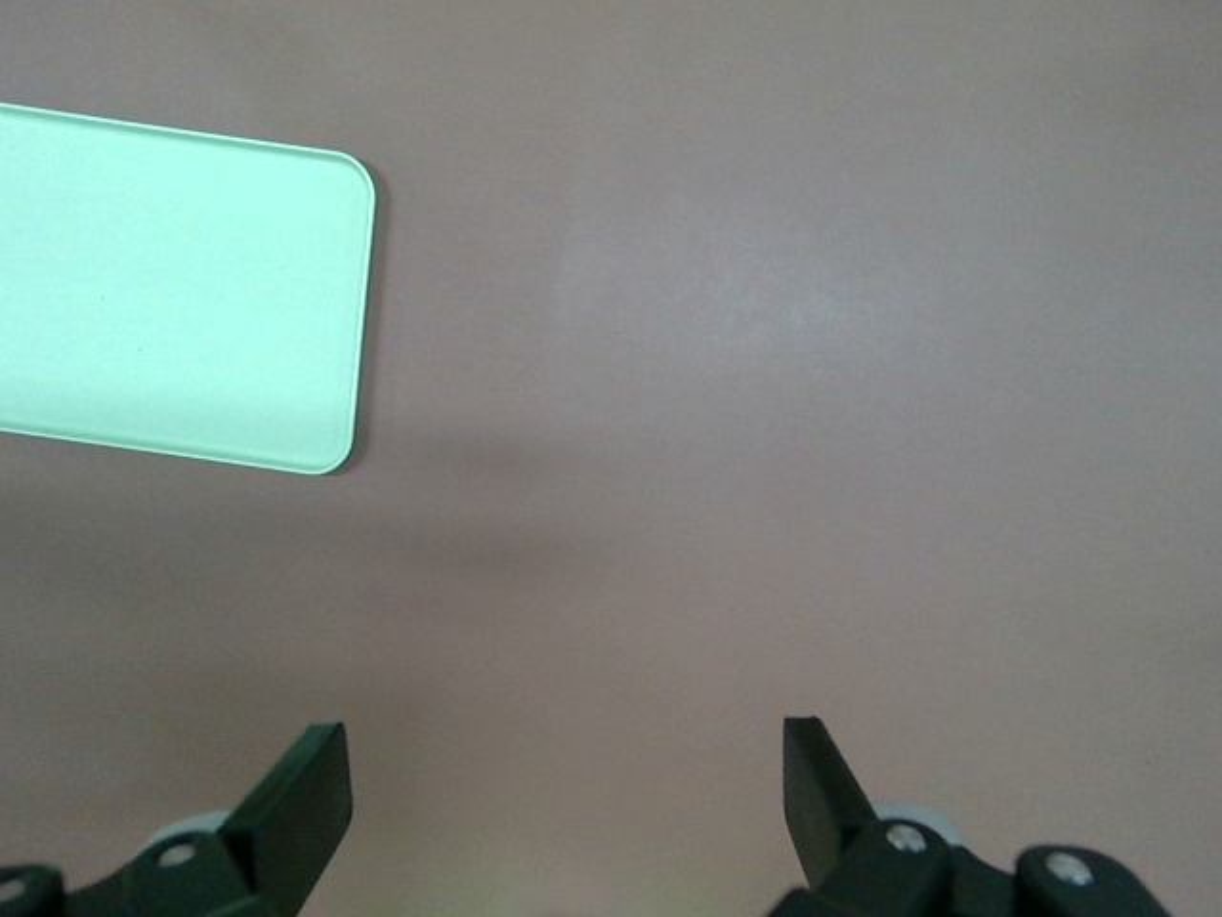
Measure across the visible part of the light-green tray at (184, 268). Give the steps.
Physical size ≈ 26.8 cm
Opposite edges: (152, 449), (196, 131)
Size in the image = sqrt((196 - 152)^2 + (449 - 131)^2) = 321 px
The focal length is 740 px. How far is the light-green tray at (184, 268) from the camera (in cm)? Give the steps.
Depth = focal length * physical size / size in the image = 740 * 26.8 / 321 = 61.8 cm
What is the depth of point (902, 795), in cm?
67.0
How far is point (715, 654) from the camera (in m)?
0.654
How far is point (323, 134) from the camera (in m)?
0.598
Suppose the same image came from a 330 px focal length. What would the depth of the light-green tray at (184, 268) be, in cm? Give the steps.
Depth = focal length * physical size / size in the image = 330 * 26.8 / 321 = 27.6 cm
